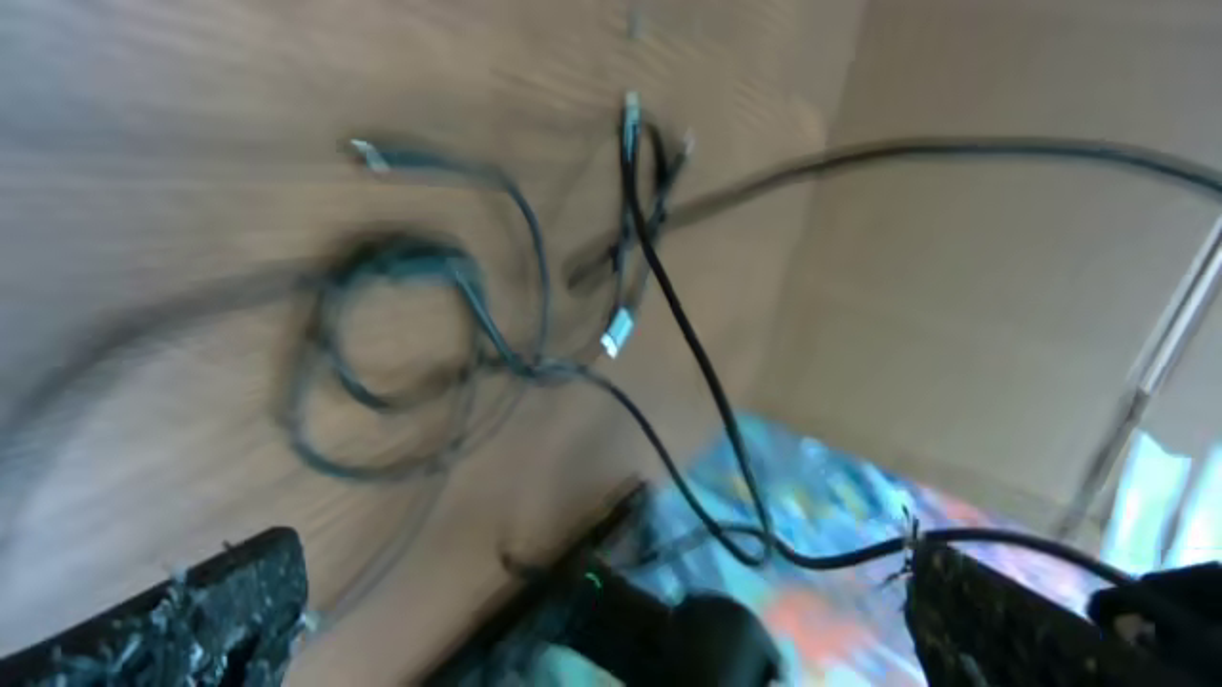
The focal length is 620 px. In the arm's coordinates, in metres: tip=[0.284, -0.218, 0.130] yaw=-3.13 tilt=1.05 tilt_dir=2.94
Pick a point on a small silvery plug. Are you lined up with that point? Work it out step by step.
Small silvery plug: at (615, 342)
Spot straight below the gripper: (112, 300)
Offset right in the image ~ 0.251 m
Offset up in the image ~ -0.170 m
Image right, in the arm's axes = (cos(yaw), sin(yaw)) = (cos(-3.13), sin(-3.13)) = (-1.000, -0.012)
Image up, in the arm's axes = (-sin(yaw), cos(yaw)) = (0.012, -1.000)
Move = offset right * image right + offset up * image up = 0.251 * (-1.000, -0.012) + (-0.170) * (0.012, -1.000) = (-0.253, 0.167) m
Target = tip + move = (0.284, -0.218) + (-0.253, 0.167) = (0.031, -0.051) m
Distance to move = sqrt((-0.253)**2 + 0.167**2) = 0.303 m
Lined up (within 0.02 m)? 0.303 >= 0.02, so no
